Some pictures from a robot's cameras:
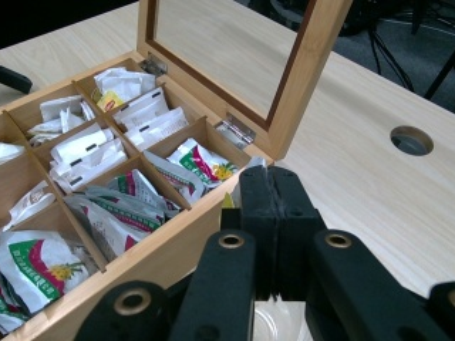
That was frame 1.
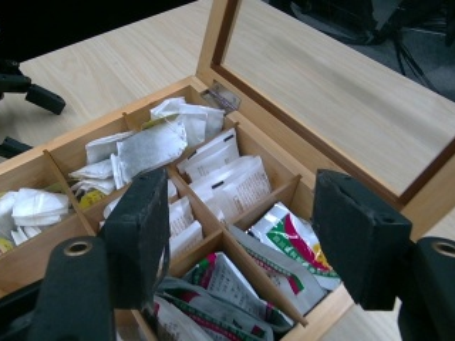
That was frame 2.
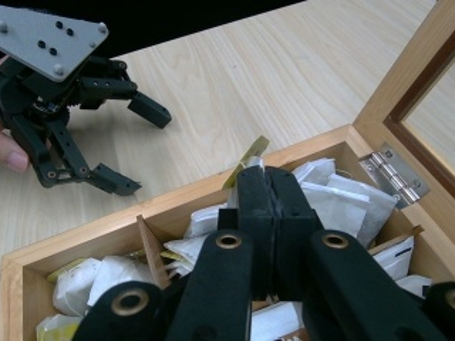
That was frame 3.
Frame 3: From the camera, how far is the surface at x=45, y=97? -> roughly 0.226 m
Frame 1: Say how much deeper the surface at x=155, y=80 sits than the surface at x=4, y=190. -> roughly 0.055 m
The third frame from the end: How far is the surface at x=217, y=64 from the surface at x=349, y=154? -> roughly 0.179 m
